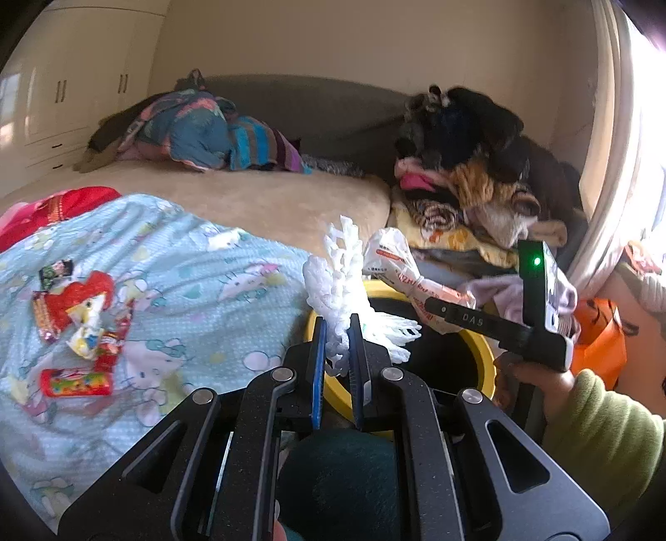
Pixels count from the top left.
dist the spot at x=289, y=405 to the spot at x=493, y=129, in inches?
41.0in.
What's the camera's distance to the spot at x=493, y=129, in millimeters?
712mm.
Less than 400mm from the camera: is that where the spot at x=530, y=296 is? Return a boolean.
True
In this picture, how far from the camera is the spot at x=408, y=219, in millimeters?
1020mm.
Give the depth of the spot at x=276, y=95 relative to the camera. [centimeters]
147.8cm.
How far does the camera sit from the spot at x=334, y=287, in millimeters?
135mm.
